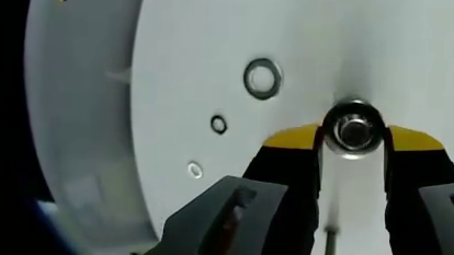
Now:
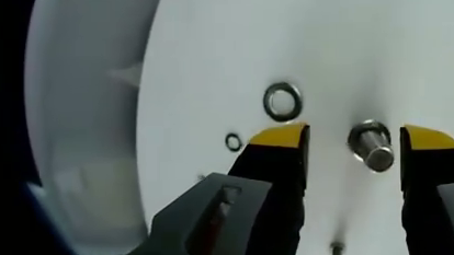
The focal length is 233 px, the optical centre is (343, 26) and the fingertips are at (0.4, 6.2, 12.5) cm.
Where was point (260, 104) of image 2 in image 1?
[241, 82]
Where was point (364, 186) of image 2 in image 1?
[352, 169]
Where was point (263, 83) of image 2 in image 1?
[244, 61]
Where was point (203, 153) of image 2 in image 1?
[194, 139]
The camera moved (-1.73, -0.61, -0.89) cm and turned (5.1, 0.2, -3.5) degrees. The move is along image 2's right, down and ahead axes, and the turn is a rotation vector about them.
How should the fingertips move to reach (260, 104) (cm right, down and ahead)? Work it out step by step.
In image 1: (241, 82)
Lens distortion: too large to triangulate
Depth by eye: about 18.6 cm
Right of the camera: about -7.2 cm
Down from the camera: about 6.8 cm
From the fingertips = (right, down, depth) - fingertips = (-7.2, 6.8, 18.6) - (0.4, 6.2, 12.5) = (-7.6, 0.6, 6.1) cm
Would the fingertips close on that exact spot? no
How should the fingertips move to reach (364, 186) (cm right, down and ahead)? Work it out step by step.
In image 1: (352, 169)
Lens distortion: too large to triangulate
Depth by eye: about 16.7 cm
Right of the camera: about 1.8 cm
Down from the camera: about 13.9 cm
From the fingertips = (right, down, depth) - fingertips = (1.8, 13.9, 16.7) - (0.4, 6.2, 12.5) = (1.4, 7.7, 4.2) cm
Would the fingertips close on that exact spot? no
